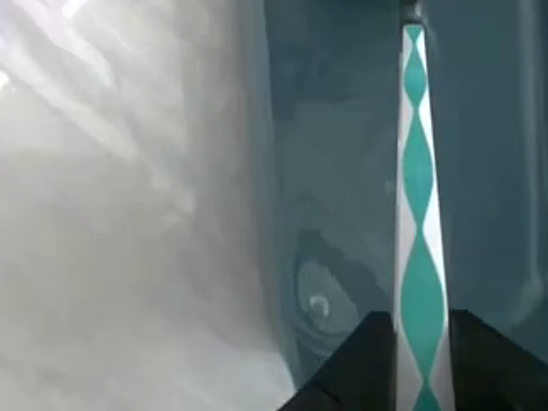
point (535, 381) further from lens than point (156, 142) no
Can you measure point (535, 381) to point (254, 159)? ~11.7 cm
How far do you reckon point (156, 142) is from point (295, 210)? ~4.5 cm
I want to know how far point (449, 127) is from point (342, 139). ~3.8 cm
Is point (39, 168) less than 30 cm out from the lens? yes
camera to point (342, 139) distance pls ~17.6 cm
please estimate depth for point (295, 210) ~17.3 cm
